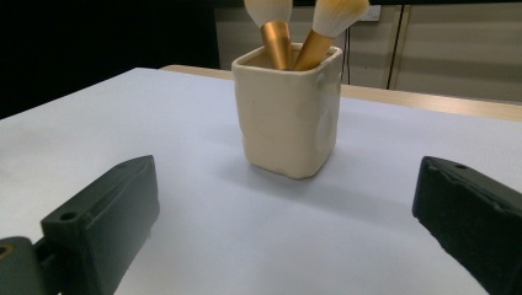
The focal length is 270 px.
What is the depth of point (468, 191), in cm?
6.8
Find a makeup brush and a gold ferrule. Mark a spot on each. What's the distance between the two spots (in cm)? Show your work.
Makeup brush: at (337, 12), depth ~ 18.2 cm
Gold ferrule: at (275, 28), depth ~ 24.9 cm
Difference across the image ~ 4.3 cm
Depth difference = 24.9 - 18.2 = 6.7 cm
Straight-line distance = sqrt(difference across the image**2 + depth difference**2) = sqrt(4.3**2 + 6.7**2) = 8.0 cm
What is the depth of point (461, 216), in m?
0.07
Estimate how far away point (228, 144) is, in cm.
32.6
